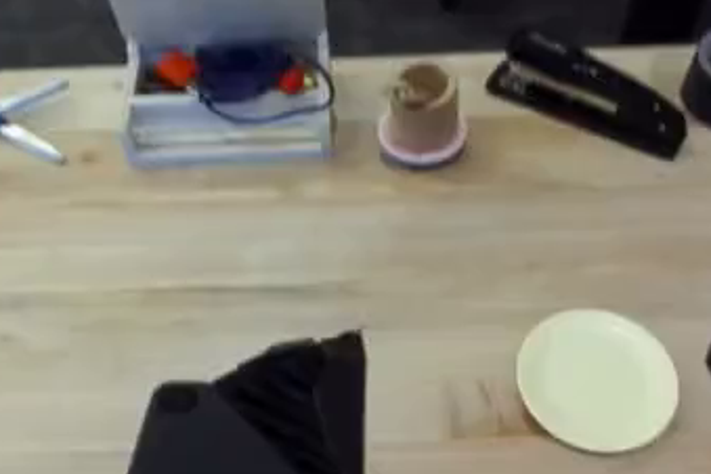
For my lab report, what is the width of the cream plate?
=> 115 mm
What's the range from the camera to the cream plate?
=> 557 mm
